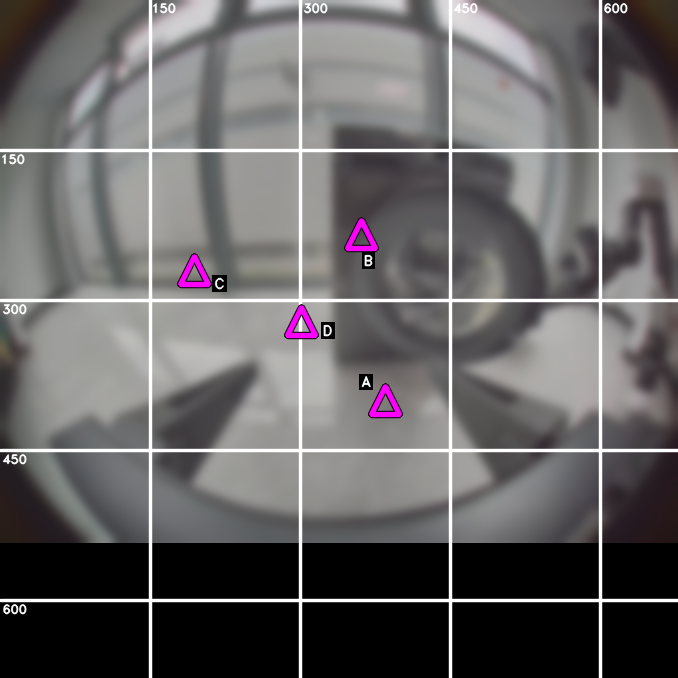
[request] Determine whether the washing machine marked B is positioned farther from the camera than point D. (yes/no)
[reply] No.
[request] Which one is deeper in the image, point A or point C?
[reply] Point C.
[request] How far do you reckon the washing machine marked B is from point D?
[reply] Approximately 691 millimetres.
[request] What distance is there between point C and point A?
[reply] Approximately 1608 millimetres.
